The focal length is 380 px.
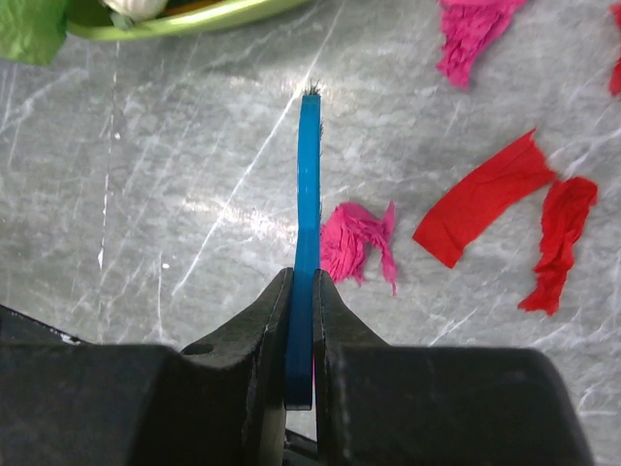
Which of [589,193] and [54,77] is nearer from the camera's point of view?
[589,193]

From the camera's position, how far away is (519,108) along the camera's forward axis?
0.28 meters

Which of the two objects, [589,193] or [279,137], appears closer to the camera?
[589,193]

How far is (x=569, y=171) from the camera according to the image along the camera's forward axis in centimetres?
28.3

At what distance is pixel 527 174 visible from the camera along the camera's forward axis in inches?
11.23

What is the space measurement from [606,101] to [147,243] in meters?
0.42

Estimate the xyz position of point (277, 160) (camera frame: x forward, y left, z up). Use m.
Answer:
(0.346, 0.036, 0.063)

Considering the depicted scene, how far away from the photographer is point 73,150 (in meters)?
0.41

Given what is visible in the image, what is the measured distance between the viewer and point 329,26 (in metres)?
0.31

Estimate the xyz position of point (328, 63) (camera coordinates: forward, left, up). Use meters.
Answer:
(0.317, -0.009, 0.139)

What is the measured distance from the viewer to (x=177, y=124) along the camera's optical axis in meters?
0.37

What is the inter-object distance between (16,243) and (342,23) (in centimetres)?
45.8

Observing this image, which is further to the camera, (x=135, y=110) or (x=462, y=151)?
(x=135, y=110)

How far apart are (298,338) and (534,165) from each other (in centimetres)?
25.4

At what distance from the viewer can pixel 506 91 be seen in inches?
11.17

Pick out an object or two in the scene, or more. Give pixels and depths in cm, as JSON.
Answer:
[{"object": "magenta wad", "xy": [354, 242], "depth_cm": 32.4}, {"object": "flat blue plastic brush", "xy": [308, 195], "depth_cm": 15.5}]

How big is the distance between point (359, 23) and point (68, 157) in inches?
13.25

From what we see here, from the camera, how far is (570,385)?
1.026 feet
